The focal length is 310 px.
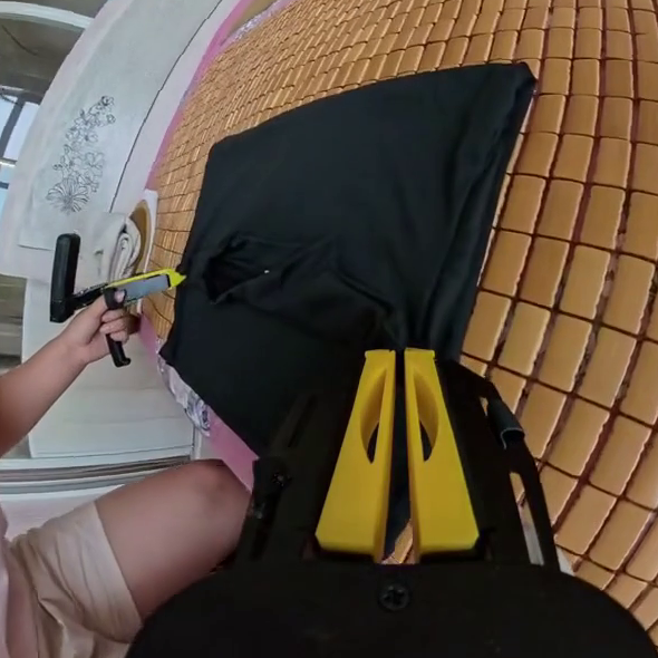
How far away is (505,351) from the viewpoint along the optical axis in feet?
0.542

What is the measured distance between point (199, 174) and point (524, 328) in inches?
26.87

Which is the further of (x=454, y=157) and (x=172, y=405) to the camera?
(x=172, y=405)

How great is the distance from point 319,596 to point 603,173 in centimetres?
23.6

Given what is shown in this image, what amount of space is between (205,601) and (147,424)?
6.538ft

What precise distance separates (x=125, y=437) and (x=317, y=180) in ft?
6.182

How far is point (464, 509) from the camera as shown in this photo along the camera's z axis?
5.6 centimetres

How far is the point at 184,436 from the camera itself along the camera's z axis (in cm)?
185.4

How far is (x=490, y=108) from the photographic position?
0.584ft

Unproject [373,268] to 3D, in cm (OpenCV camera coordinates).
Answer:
(3.3, -4.7, 23.7)

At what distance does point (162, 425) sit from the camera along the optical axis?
1729mm

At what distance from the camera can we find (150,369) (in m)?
1.595

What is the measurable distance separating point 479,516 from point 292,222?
295mm

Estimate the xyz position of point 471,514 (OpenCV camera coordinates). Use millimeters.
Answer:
(29, 40, 55)

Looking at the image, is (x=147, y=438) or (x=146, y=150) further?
(x=147, y=438)

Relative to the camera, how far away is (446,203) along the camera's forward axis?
0.201 m

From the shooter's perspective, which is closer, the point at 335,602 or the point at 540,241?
the point at 335,602

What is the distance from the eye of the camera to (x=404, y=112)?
0.766 ft

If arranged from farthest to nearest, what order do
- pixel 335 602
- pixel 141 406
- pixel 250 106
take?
pixel 141 406 → pixel 250 106 → pixel 335 602

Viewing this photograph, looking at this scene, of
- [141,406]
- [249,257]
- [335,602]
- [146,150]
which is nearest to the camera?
[335,602]

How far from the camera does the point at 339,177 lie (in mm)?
270

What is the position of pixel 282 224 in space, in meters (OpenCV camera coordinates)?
(-0.049, -0.105, 0.312)

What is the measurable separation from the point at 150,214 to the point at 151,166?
0.456 metres
